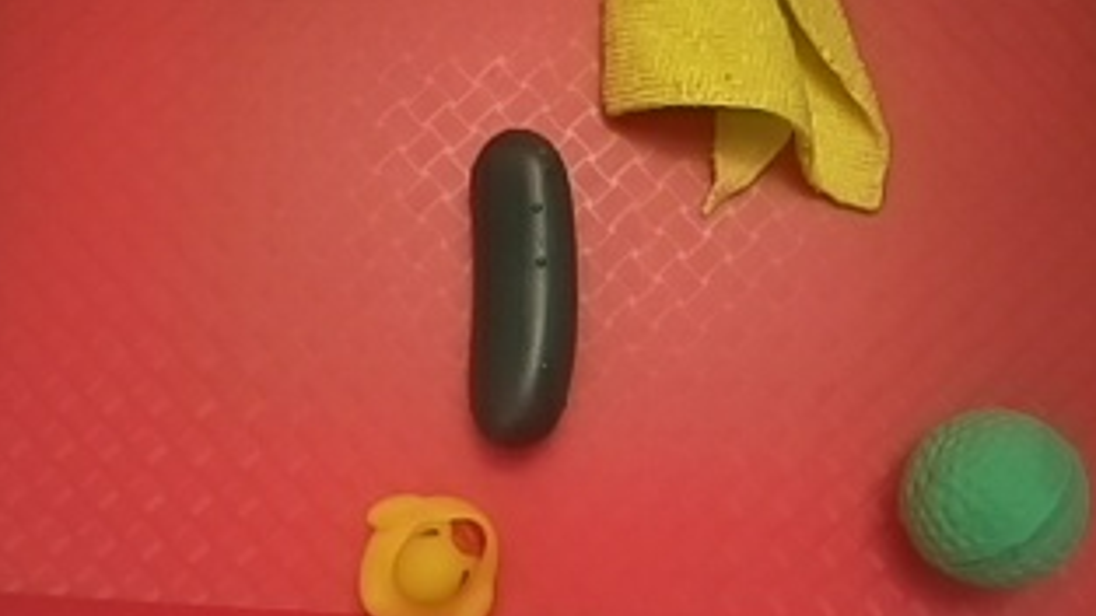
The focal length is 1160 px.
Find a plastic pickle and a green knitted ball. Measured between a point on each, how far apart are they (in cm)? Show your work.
Plastic pickle: at (519, 285), depth ≈ 26.6 cm
Green knitted ball: at (989, 498), depth ≈ 24.7 cm
Difference in the image plane ≈ 11.1 cm
Depth difference = 26.6 - 24.7 = 1.9 cm
Distance = sqrt(difference in the image plane^2 + depth difference^2) = sqrt(11.1^2 + 1.9^2) = 11.3 cm
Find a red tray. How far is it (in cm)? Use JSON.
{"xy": [61, 57], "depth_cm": 29.1}
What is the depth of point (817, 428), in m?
0.281
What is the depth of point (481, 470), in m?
0.282
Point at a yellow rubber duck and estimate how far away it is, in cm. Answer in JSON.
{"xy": [428, 561], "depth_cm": 26.4}
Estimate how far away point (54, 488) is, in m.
0.283
